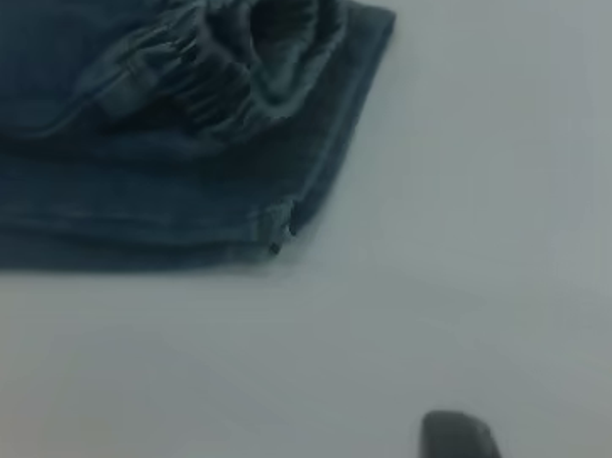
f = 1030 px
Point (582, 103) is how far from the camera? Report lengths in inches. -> Point (582, 103) has a depth from the camera of 22.8 in.
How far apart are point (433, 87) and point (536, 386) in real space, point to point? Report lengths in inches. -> In the real scene, point (433, 87) and point (536, 386) are separated by 7.5 in, point to point.
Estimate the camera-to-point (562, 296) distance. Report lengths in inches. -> Point (562, 296) sits 20.1 in from the camera.
